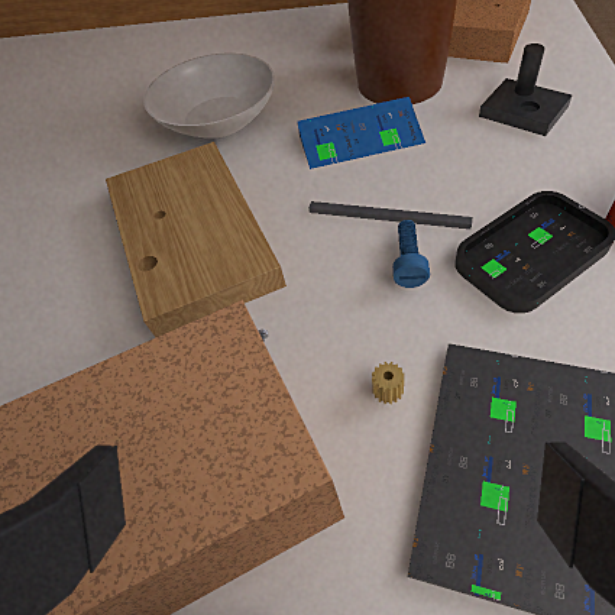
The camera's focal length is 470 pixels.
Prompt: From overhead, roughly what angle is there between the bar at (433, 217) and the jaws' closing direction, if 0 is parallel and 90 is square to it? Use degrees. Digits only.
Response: 14

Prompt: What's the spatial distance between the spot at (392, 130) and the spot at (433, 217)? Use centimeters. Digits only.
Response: 14.2

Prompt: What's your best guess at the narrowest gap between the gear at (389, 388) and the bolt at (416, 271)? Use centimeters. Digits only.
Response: 8.5

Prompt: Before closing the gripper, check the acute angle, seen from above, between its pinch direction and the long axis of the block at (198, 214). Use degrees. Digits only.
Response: 66

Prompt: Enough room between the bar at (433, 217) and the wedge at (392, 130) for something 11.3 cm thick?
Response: nope

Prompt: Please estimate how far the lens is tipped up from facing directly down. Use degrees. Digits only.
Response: 38

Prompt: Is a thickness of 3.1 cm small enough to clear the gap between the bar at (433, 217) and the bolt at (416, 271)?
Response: nope

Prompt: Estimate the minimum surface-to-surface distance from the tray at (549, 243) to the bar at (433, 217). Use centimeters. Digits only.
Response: 1.5

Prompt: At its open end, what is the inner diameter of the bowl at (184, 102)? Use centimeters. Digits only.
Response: 14.7

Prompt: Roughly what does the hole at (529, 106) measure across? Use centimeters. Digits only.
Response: 2.1

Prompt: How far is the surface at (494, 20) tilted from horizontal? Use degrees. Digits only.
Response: 0

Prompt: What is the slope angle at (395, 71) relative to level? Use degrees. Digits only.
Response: 86

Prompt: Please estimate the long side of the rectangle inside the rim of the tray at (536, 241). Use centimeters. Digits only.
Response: 11.5

